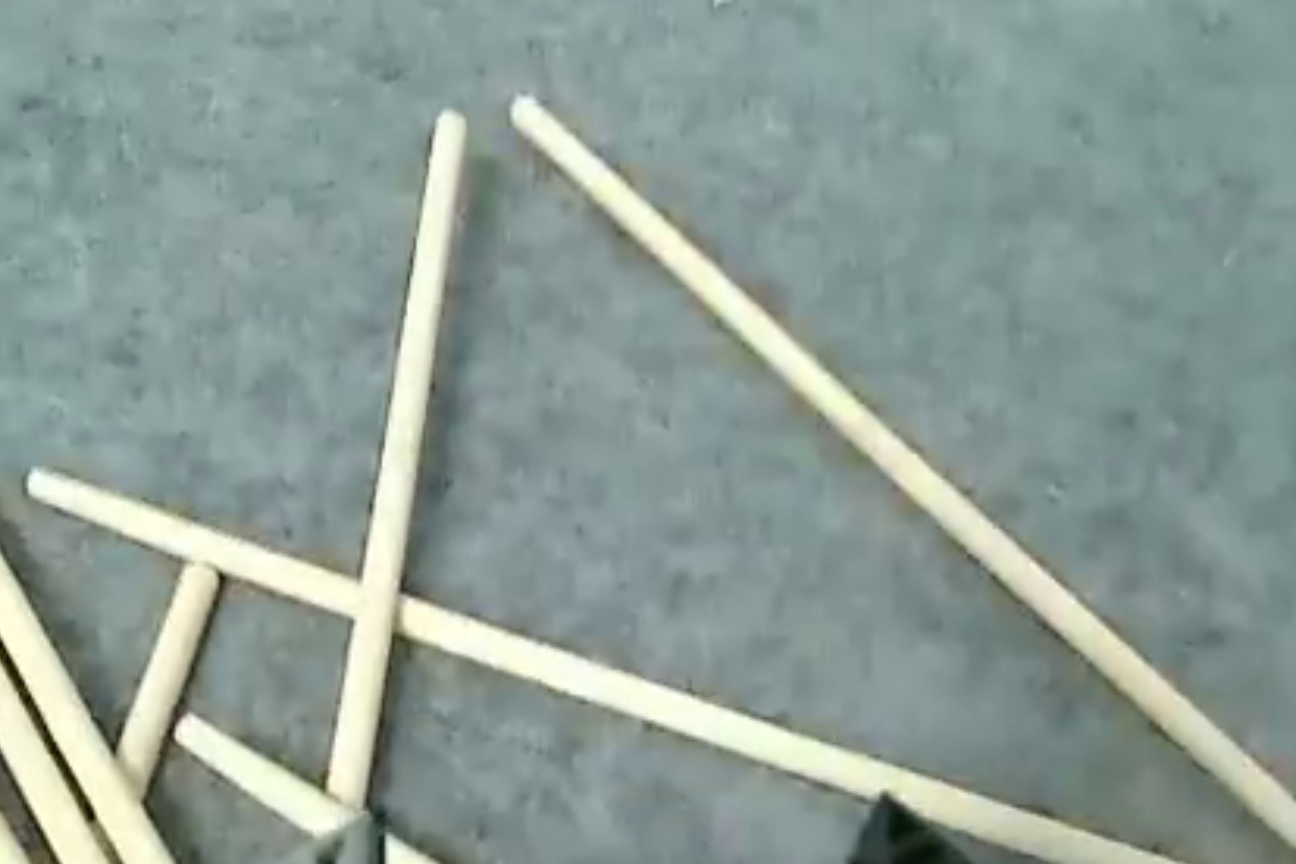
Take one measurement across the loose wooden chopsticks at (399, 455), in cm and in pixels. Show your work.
Actual span ≈ 9.0 cm
Edge pixels: (346, 801), (452, 111)
Apparent span = √((452 − 346)² + (801 − 111)²) = 698 px
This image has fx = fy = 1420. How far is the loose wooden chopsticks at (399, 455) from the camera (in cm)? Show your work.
Depth = focal length × actual span / apparent span = 1420 × 9.0 / 698 = 18.3 cm
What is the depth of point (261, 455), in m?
0.177
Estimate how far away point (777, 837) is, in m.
0.166
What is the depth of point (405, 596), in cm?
17.1
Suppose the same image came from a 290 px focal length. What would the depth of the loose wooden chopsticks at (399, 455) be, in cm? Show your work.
Depth = focal length × actual span / apparent span = 290 × 9.0 / 698 = 3.7 cm
